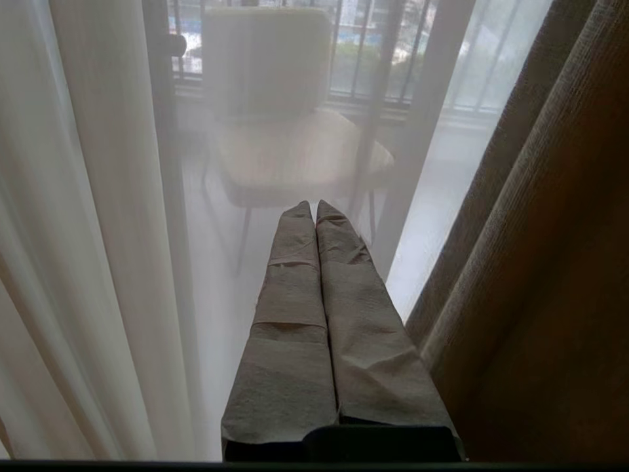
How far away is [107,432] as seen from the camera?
0.68 metres

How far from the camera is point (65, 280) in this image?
0.46m

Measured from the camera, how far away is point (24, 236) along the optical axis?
1.320ft

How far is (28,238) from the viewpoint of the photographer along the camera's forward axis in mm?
403

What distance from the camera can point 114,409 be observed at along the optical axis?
0.65 meters

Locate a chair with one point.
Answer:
(277, 137)
